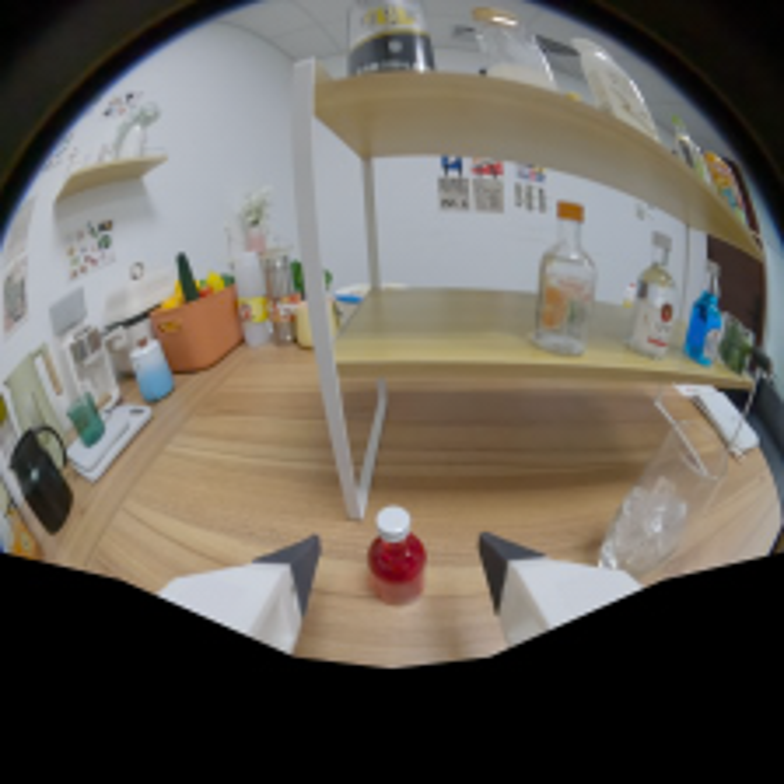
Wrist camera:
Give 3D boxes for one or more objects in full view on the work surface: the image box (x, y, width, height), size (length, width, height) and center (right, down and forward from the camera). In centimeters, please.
small red bottle: [368, 508, 59, 98], [3.3, 2.5, 9.9], [0.3, 11.3, 16.9] cm

